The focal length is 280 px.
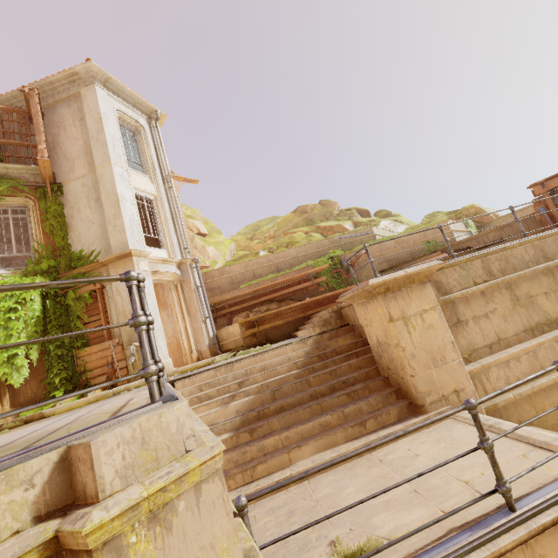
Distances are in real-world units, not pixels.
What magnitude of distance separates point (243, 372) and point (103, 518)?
5447 mm

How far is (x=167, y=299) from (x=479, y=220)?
58.8ft

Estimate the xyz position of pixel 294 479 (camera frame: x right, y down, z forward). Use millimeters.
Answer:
(123, 1618, 2246)

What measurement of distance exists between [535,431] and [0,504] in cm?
516

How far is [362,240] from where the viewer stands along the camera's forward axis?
1628 centimetres

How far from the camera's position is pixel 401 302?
513cm

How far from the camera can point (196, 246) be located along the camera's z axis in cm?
1859

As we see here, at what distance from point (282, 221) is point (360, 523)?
2723cm

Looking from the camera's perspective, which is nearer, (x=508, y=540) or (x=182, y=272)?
(x=508, y=540)

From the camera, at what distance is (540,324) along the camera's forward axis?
618cm

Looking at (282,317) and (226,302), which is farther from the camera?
(226,302)

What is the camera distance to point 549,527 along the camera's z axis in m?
2.37

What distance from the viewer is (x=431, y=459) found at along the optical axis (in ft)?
12.2

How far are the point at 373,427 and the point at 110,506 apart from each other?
4.43 m

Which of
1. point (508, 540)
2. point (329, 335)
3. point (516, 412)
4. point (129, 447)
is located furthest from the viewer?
point (329, 335)

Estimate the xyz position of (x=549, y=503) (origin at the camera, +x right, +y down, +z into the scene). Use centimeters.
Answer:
(237, 196, 244)

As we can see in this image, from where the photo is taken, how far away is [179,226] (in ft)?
43.7

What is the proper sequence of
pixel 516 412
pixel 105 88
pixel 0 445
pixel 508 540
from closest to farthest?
pixel 508 540 → pixel 0 445 → pixel 516 412 → pixel 105 88

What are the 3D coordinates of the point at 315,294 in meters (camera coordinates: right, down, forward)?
(1.82, 0.77, 14.02)

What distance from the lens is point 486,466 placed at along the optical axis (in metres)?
3.25

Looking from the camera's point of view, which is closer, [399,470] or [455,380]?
[399,470]

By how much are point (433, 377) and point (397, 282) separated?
175 cm

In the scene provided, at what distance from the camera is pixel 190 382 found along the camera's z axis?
6.64 meters
